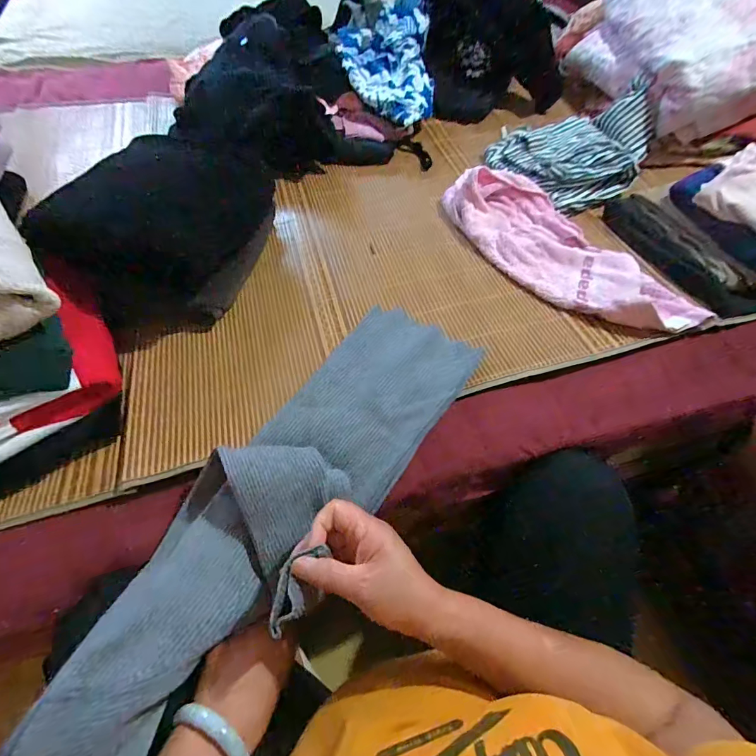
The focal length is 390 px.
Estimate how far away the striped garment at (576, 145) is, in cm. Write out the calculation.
Endpoints: (482, 163), (648, 91)
Actual span ≈ 35.4 cm
Span in the image = √((648 − 482)² + (163 − 91)²) = 181 px
Depth = focal length × actual span ÷ span in the image = 390 × 35.4 ÷ 181 = 76.3 cm
